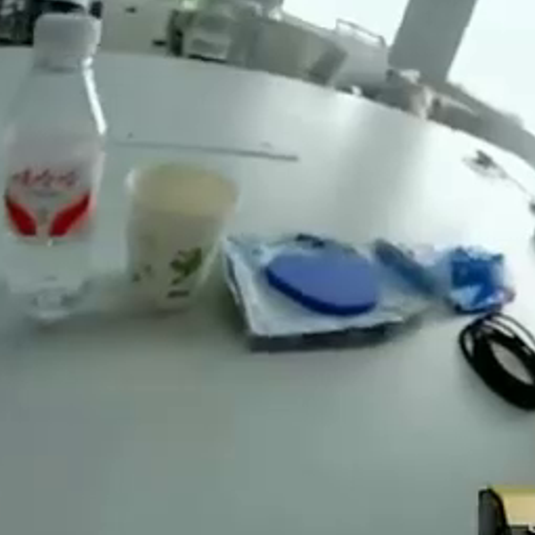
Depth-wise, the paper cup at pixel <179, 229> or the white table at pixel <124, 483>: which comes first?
The white table
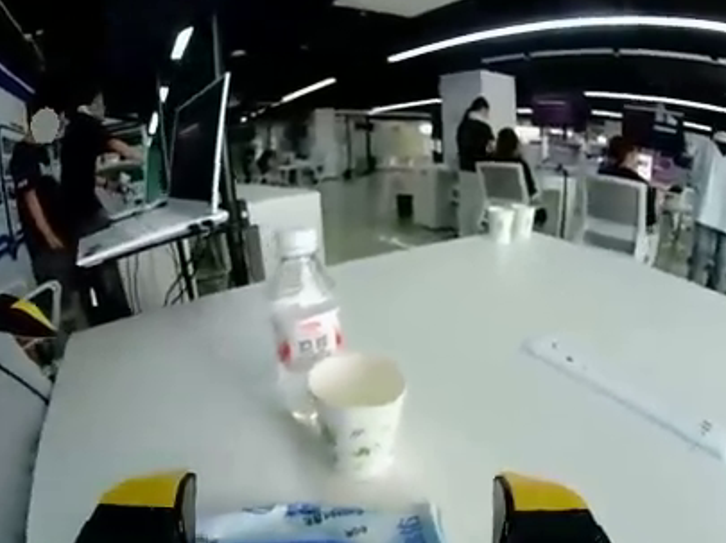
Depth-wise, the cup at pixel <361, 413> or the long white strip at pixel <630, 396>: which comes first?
The cup
